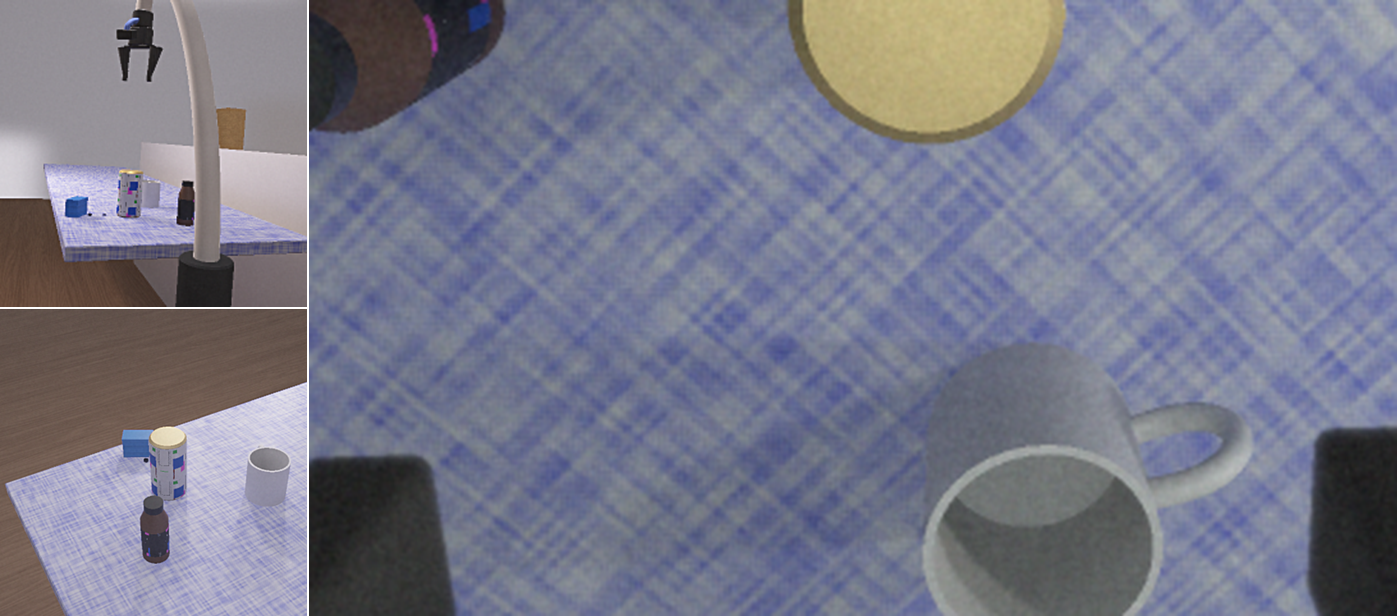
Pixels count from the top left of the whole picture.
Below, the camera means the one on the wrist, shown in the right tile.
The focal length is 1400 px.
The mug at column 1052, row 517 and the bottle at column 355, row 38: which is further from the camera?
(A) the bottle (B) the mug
B
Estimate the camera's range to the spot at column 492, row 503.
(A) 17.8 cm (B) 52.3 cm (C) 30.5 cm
B
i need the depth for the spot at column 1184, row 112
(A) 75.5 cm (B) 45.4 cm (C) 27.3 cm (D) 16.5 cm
B
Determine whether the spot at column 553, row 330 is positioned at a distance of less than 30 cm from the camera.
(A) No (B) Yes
A
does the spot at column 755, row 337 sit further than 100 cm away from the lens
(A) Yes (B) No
B
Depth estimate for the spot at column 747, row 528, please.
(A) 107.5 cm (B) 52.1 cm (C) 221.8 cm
B
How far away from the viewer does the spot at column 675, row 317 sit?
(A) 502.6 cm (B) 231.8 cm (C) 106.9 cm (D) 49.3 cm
D
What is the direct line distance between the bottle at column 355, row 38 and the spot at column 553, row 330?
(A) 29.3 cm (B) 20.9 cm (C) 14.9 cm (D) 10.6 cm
C
